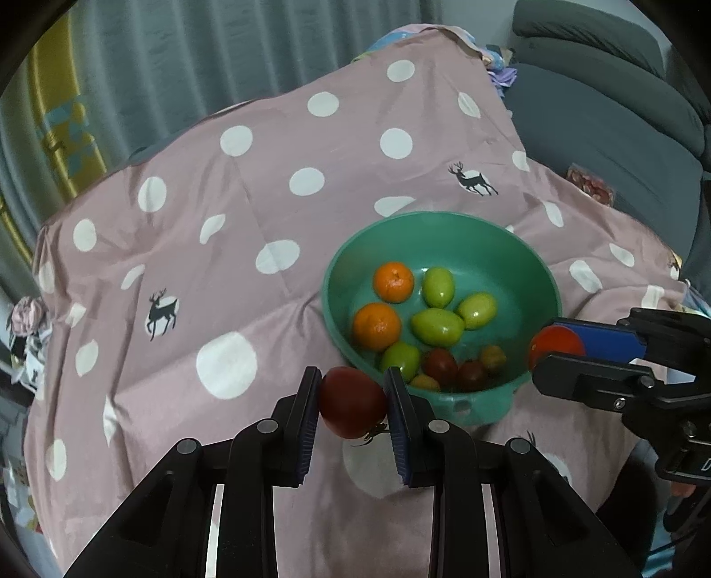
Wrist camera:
Along the viewing direction, how far away is the green bowl at (x=529, y=262)?
22.4 cm
the spot at (x=256, y=415) further from lens than the pink cloth at (x=267, y=200)
Answer yes or no.
no
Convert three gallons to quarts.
Three gallons is equal to 12 quarts.
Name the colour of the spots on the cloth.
White
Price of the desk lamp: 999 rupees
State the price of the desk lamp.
The desk lamp costs 999 rupees.
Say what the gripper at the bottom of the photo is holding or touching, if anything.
It is holding a round, dark red item that looks like a tomato between its two jaws.
Say the depth of the dark red tomato at (x=353, y=400).
10.0 cm
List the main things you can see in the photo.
There is a bowl of green, orange and dark red fruit or vegetables, a spotted cloth with deer on it, a curtain, a dark padded seat and black gripper parts.
